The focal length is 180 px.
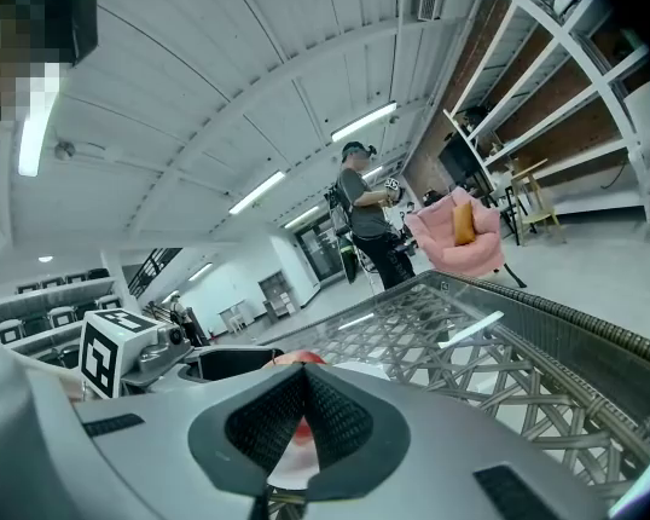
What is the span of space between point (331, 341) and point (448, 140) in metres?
4.291

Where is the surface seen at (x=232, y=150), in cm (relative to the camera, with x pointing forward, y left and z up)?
(233.1, 134.5, 168.2)

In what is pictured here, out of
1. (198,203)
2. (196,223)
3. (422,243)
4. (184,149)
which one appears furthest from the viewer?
(196,223)

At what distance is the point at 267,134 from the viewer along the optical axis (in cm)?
243.1

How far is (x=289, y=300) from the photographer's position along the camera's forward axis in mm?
4812

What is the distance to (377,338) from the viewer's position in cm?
28.8

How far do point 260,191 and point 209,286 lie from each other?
11.875ft

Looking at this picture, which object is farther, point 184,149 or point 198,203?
point 198,203

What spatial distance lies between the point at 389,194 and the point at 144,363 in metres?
1.506

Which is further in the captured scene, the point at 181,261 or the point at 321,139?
the point at 181,261

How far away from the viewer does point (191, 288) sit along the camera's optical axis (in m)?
4.906

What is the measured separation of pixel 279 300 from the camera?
489.9 cm

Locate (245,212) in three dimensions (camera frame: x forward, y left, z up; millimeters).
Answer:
(4099, 1890, 1182)

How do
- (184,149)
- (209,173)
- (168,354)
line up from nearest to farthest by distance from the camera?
(168,354)
(184,149)
(209,173)

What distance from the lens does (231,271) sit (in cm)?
483.3

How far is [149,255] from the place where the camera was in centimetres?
473.0

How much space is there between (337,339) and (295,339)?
161 mm

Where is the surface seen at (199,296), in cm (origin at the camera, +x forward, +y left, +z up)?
(489.5, 394.2, -113.9)

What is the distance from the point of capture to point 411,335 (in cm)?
24.4

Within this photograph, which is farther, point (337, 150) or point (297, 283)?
point (297, 283)

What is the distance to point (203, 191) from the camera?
107.04 inches

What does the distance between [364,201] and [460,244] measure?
945mm

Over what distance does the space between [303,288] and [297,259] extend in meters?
0.934
